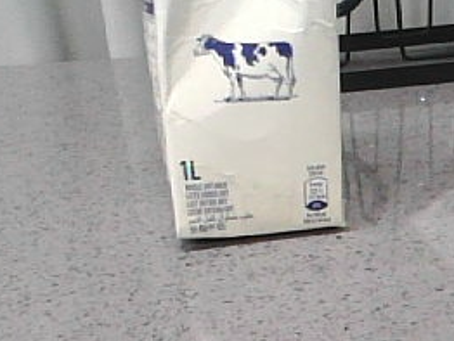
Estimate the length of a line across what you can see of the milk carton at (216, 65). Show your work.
Real span ~ 7.3 cm
Edges: (151, 69), (336, 60)
Span in the image = sqrt((336 - 151)**2 + (69 - 60)**2) = 185 px
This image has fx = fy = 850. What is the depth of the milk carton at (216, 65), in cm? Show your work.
Depth = focal length * real span / span in the image = 850 * 7.3 / 185 = 33.5 cm
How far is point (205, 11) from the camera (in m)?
0.32
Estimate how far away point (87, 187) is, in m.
0.45
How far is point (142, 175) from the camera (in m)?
0.46
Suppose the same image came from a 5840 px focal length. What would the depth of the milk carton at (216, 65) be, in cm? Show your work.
Depth = focal length * real span / span in the image = 5840 * 7.3 / 185 = 230.4 cm
